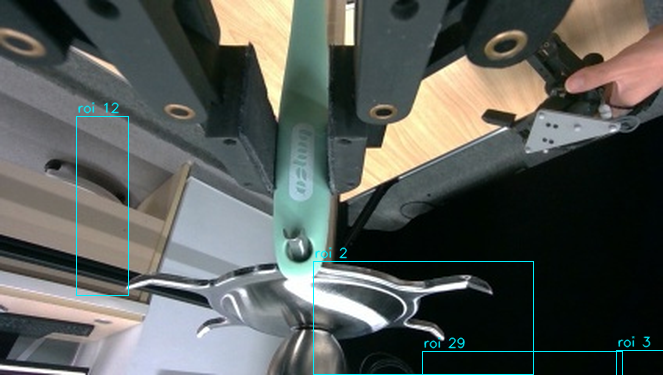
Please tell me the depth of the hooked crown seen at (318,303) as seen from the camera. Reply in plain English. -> The hooked crown seen at (318,303) sits about 4.7in away.
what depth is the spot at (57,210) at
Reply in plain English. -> The spot at (57,210) sits about 46.7in away.
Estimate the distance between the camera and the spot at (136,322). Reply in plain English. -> Maybe 48.7in.
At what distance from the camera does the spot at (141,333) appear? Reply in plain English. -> About 47.1in.
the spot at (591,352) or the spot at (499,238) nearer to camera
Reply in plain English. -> the spot at (591,352)
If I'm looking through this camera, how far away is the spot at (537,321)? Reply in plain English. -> Roughly 48.0in from the viewpoint.
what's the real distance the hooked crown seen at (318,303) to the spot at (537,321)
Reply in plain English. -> Around 55.2in.
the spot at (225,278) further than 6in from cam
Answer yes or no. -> No
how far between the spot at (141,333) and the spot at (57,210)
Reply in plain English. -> approx 20.8in
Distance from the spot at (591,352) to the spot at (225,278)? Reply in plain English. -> Around 54.1in.
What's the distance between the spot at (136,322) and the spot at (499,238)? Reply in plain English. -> approx 58.7in
